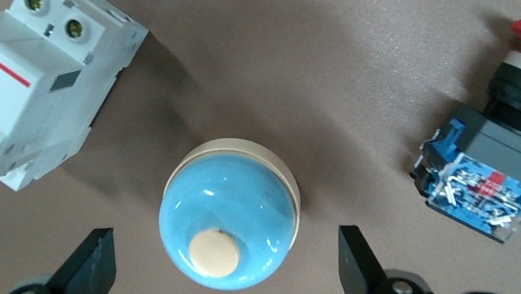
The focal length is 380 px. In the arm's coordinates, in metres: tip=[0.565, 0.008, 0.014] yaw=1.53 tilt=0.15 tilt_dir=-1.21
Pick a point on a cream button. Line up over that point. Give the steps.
Cream button: at (214, 253)
Where the gripper would land: (226, 233)
Gap right in the picture ~ -0.001 m
Gap up in the picture ~ 0.002 m
Picture right, in the arm's axes = (cos(yaw), sin(yaw)) = (cos(1.53), sin(1.53)) = (0.041, 0.999)
Picture up, in the arm's axes = (-sin(yaw), cos(yaw)) = (-0.999, 0.041)
Move = gap right * picture right + gap up * picture up = -0.001 * (0.041, 0.999) + 0.002 * (-0.999, 0.041) = (-0.002, -0.001) m
Target = tip + move = (0.565, 0.008) + (-0.002, -0.001) = (0.563, 0.007) m
Distance to move = sqrt((-0.002)**2 + (-0.001)**2) = 0.002 m
Lined up already (within 0.02 m)? 0.002 < 0.02, so yes
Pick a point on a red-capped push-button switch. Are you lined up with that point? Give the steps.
Red-capped push-button switch: at (501, 151)
Where the gripper would land: (226, 233)
Gap right in the picture ~ 0.103 m
Gap up in the picture ~ 0.042 m
Picture right, in the arm's axes = (cos(yaw), sin(yaw)) = (cos(1.53), sin(1.53)) = (0.041, 0.999)
Picture up, in the arm's axes = (-sin(yaw), cos(yaw)) = (-0.999, 0.041)
Move = gap right * picture right + gap up * picture up = 0.103 * (0.041, 0.999) + 0.042 * (-0.999, 0.041) = (-0.038, 0.105) m
Target = tip + move = (0.565, 0.008) + (-0.038, 0.105) = (0.527, 0.113) m
Distance to move = sqrt((-0.038)**2 + 0.105**2) = 0.112 m
Lined up (within 0.02 m)? 0.112 >= 0.02, so no
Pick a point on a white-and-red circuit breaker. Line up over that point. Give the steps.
White-and-red circuit breaker: at (17, 93)
Where the gripper would land: (226, 233)
Gap right in the picture ~ -0.054 m
Gap up in the picture ~ 0.069 m
Picture right, in the arm's axes = (cos(yaw), sin(yaw)) = (cos(1.53), sin(1.53)) = (0.041, 0.999)
Picture up, in the arm's axes = (-sin(yaw), cos(yaw)) = (-0.999, 0.041)
Move = gap right * picture right + gap up * picture up = -0.054 * (0.041, 0.999) + 0.069 * (-0.999, 0.041) = (-0.071, -0.051) m
Target = tip + move = (0.565, 0.008) + (-0.071, -0.051) = (0.494, -0.043) m
Distance to move = sqrt((-0.071)**2 + (-0.051)**2) = 0.087 m
Lined up already (within 0.02 m)? 0.087 >= 0.02, so no
